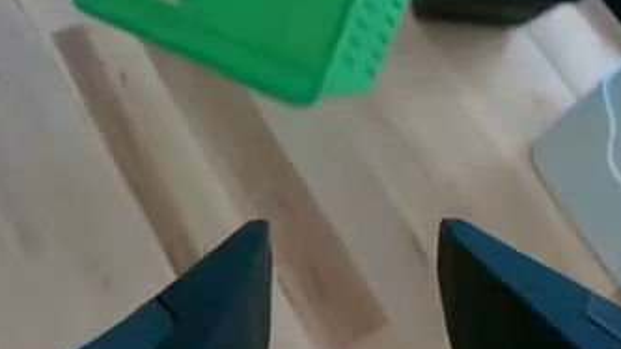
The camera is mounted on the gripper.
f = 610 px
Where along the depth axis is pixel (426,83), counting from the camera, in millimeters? 406 mm.
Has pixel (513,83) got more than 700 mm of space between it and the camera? No.
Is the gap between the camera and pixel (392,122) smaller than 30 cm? No.
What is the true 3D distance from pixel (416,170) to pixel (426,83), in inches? 2.6 in.
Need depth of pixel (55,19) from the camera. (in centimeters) 33.8 cm.
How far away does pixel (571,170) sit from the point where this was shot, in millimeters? 376 mm.
